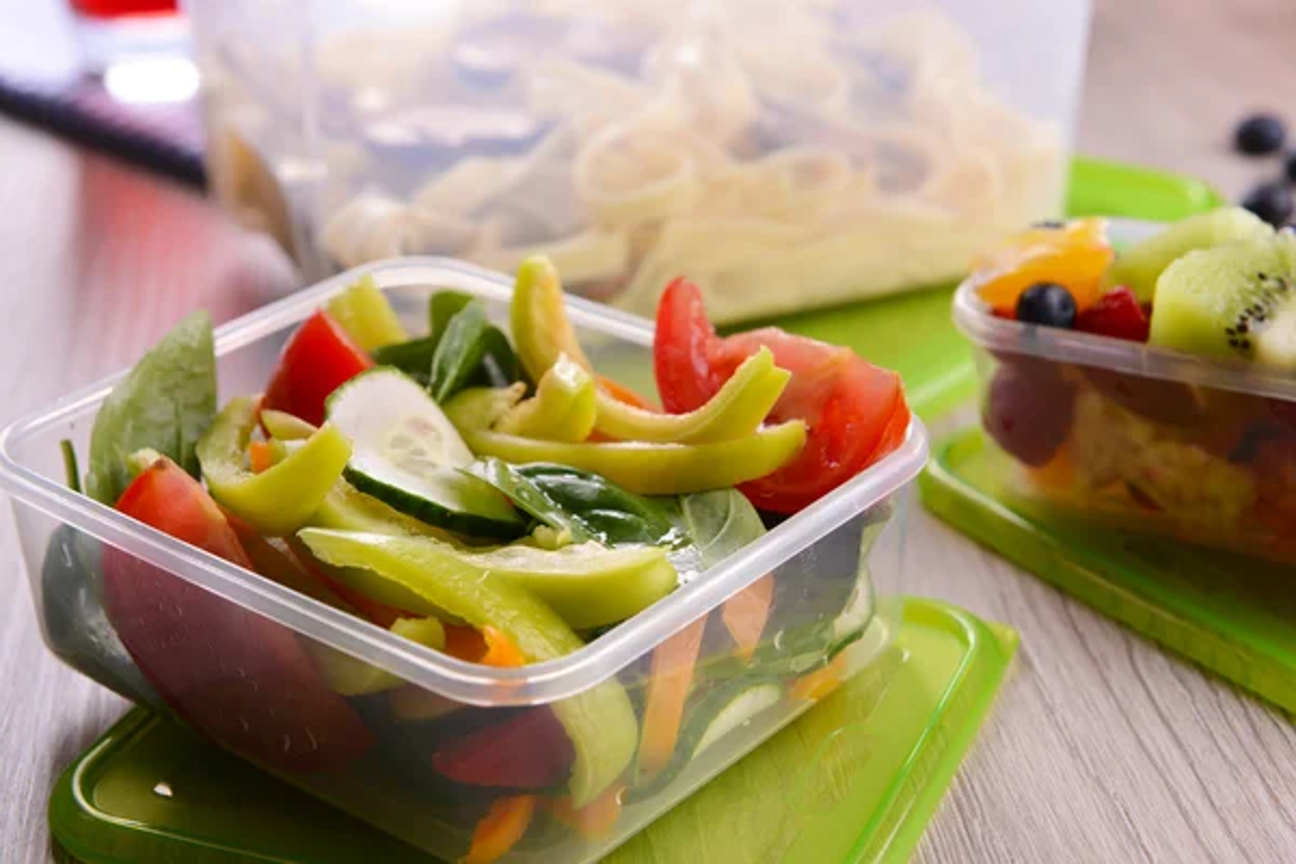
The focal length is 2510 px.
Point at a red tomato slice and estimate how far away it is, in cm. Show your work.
Location: (221, 642)
Edges: (117, 502), (316, 770)
Size in pixels = √((316 − 117)² + (770 − 502)²) = 334 px
Actual size ≈ 5.7 cm
Distance from the camera = focal length × actual size / size in pixels = 2510 × 5.7 / 334 = 42.8 cm
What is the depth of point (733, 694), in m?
0.436
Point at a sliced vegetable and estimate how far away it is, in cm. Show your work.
Location: (655, 459)
Edges: (469, 446), (789, 459)
Size in pixels = √((789 − 469)² + (459 − 446)²) = 320 px
Actual size ≈ 5.8 cm
Distance from the camera = focal length × actual size / size in pixels = 2510 × 5.8 / 320 = 45.5 cm
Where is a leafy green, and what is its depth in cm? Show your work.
Location: (156, 407)
Edges: (93, 497), (210, 316)
Size in pixels = √((210 − 93)² + (497 − 316)²) = 216 px
Actual size ≈ 4.1 cm
Distance from the camera = focal length × actual size / size in pixels = 2510 × 4.1 / 216 = 47.6 cm
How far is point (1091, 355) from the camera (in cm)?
51.7
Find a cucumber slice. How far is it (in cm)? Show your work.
Location: (415, 456)
Edges: (342, 385), (508, 538)
Size in pixels = √((508 − 342)² + (538 − 385)²) = 226 px
Actual size ≈ 4.1 cm
Distance from the camera = focal length × actual size / size in pixels = 2510 × 4.1 / 226 = 45.5 cm
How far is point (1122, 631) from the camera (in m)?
0.514
